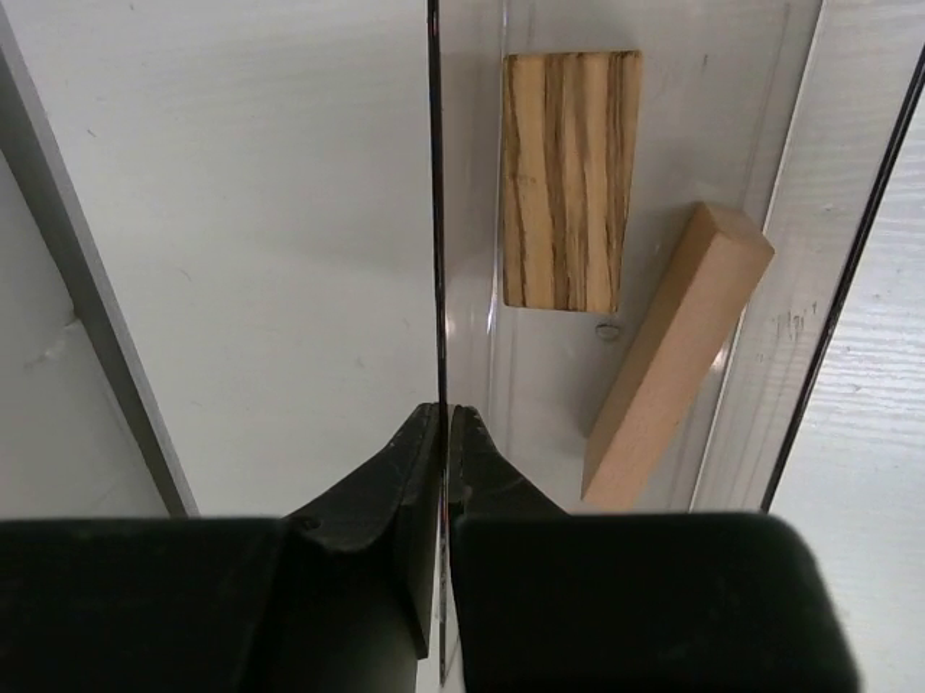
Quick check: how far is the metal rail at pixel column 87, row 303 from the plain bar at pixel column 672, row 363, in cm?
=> 30.4 centimeters.
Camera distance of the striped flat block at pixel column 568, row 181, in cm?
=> 13.0 centimeters.
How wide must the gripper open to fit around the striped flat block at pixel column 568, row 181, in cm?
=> 2.9 centimeters.
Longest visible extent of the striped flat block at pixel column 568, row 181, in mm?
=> 58 millimeters.
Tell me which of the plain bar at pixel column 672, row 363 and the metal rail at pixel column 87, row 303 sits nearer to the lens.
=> The plain bar.
